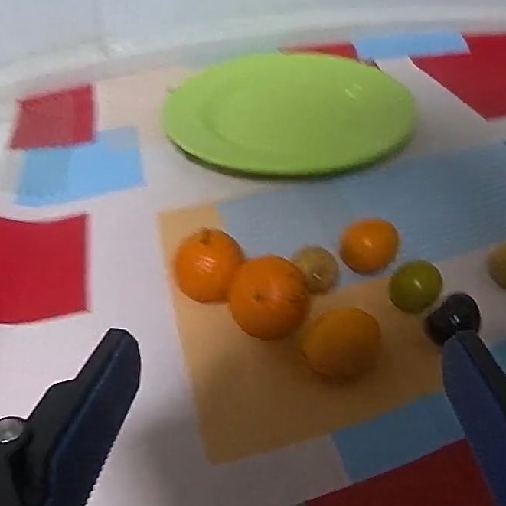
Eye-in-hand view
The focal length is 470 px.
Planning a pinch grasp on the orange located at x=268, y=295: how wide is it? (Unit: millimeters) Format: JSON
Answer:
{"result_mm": 39}
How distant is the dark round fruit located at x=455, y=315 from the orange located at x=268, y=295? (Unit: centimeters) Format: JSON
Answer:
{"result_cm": 9.3}
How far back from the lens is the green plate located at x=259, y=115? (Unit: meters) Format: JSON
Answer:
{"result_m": 0.411}
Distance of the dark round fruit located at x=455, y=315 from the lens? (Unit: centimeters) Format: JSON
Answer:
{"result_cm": 21.9}
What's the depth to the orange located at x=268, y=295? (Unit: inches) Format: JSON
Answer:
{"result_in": 8.7}
